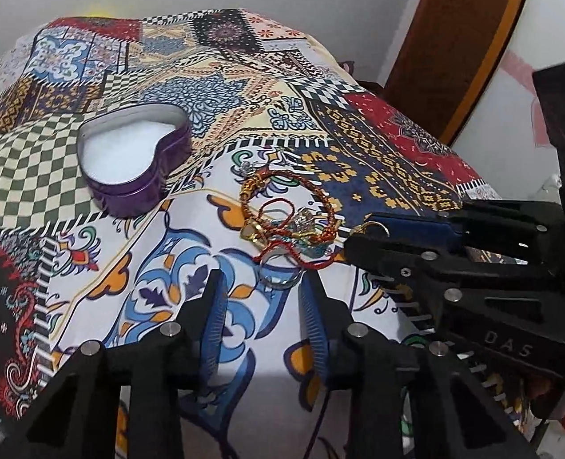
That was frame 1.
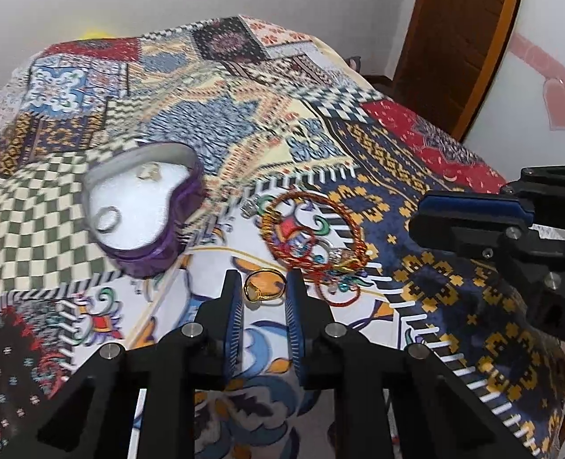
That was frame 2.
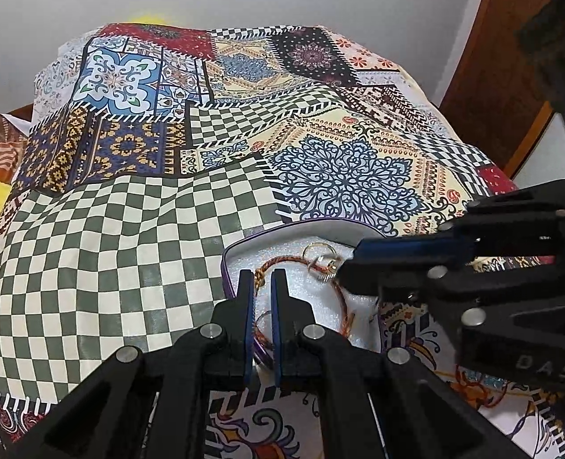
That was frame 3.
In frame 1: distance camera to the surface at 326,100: 29.4 centimetres
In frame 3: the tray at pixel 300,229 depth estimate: 16.4 centimetres
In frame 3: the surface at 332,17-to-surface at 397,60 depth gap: 33.9 centimetres
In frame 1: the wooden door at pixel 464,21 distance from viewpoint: 107.7 centimetres
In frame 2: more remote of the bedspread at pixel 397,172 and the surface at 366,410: The bedspread at pixel 397,172
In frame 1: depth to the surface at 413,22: 142.7 centimetres
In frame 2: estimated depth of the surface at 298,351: 8.0 centimetres
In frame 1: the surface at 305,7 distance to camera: 120.4 centimetres
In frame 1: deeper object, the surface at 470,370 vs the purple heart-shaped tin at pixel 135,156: The purple heart-shaped tin at pixel 135,156
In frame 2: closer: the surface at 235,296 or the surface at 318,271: The surface at 235,296
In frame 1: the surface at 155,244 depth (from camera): 15.3 centimetres
